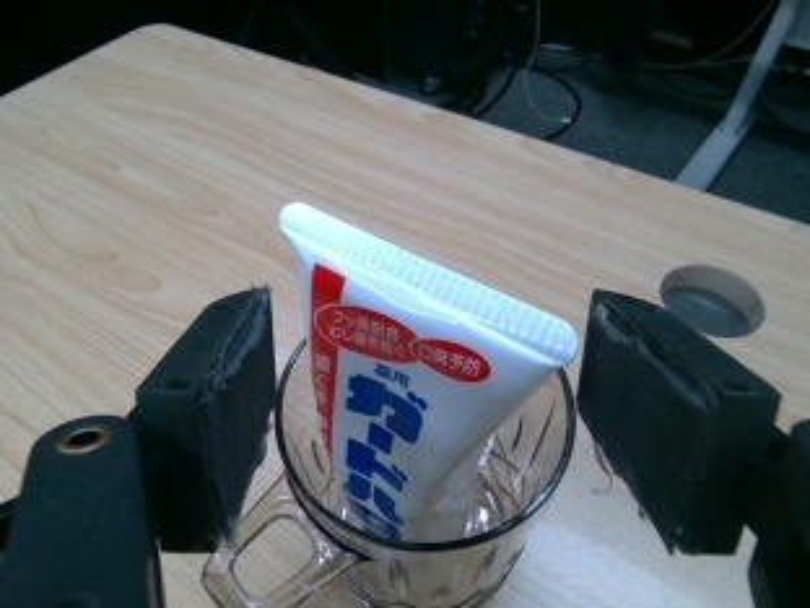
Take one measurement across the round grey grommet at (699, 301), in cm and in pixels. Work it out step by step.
Physical size ~ 4.8 cm
Endpoints: (663, 301), (761, 301)
Apparent size = 761 - 663 = 98 px
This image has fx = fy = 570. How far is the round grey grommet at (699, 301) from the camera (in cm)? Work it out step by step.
Distance from the camera = focal length * physical size / apparent size = 570 * 4.8 / 98 = 27.9 cm
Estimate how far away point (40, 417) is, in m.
0.267
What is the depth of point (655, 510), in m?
0.079
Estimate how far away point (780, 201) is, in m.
1.269
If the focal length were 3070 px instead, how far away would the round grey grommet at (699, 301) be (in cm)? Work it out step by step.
Distance from the camera = focal length * physical size / apparent size = 3070 * 4.8 / 98 = 150.4 cm
